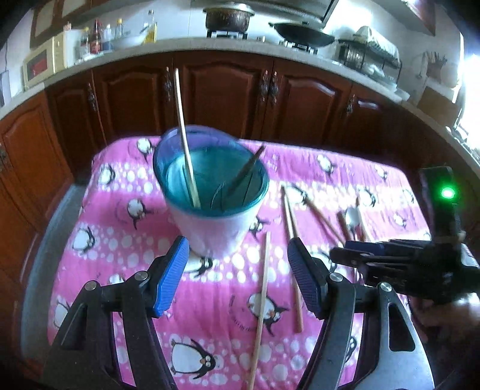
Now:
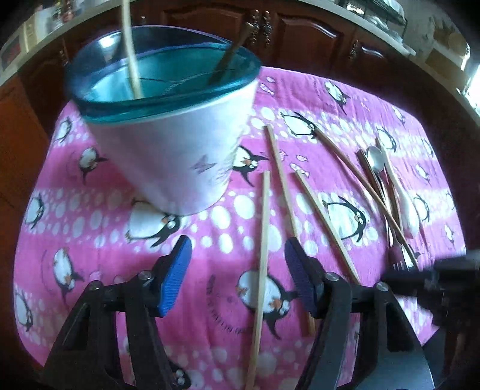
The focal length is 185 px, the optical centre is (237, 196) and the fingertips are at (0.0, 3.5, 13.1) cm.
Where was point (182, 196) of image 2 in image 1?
[214, 245]
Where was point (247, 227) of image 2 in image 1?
[254, 267]
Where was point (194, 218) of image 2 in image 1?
[221, 261]
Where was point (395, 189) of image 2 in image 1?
[366, 239]
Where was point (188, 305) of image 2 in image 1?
[217, 313]
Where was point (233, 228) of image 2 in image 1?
[246, 268]
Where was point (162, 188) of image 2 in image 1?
[202, 238]
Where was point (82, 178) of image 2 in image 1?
[133, 224]
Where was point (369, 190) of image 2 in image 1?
[342, 243]
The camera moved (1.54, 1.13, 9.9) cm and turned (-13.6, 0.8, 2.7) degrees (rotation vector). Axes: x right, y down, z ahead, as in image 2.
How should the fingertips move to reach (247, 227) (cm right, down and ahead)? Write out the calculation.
Same point in image 1: (254, 267)
Lens distortion: small
Corrected for the turn = (254, 267) rotated by (13.6, -0.8, -2.7) degrees = (253, 219)
Parallax in y = 219 − 227 = -8 px, too small to triangulate
Estimated depth ≈ 15.7 cm
Right of the camera = (x − centre x) × depth / focal length = (247 − 237) × 15.7 / 185 = 0.8 cm
Down from the camera = (y − centre y) × depth / focal length = (227 − 196) × 15.7 / 185 = 2.6 cm
From the fingertips = (right, down, depth) − fingertips = (0.8, 2.6, 15.7) − (0.0, 3.5, 13.1) = (0.8, -0.9, 2.6) cm
Between the fingers? no
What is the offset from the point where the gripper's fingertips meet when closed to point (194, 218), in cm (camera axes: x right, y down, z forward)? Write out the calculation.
Same point in image 1: (221, 261)
Lens distortion: small
Corrected for the turn = (221, 261) rotated by (13.6, -0.8, -2.7) degrees = (221, 215)
Parallax in x = 221 − 194 = 27 px
Pixels from centre = 221 − 237 = -16 px
Depth = (focal length × move right − pixels from centre × move ahead) / parallax = (185 × 1.54 − (-16) × 9.9) / 27 = (284.9 − (-158.4)) / 27 = 443.3 / 27 = 16.4 cm
Right of the camera = (x − centre x) × depth / focal length = (194 − 237) × 16.4 / 185 = -3.8 cm
Down from the camera = (y − centre y) × depth / focal length = (218 − 196) × 16.4 / 185 = 2.0 cm
From the fingertips = (right, down, depth) − fingertips = (-3.8, 2.0, 16.4) − (0.0, 3.5, 13.1) = (-3.8, -1.5, 3.3) cm
Between the fingers? no
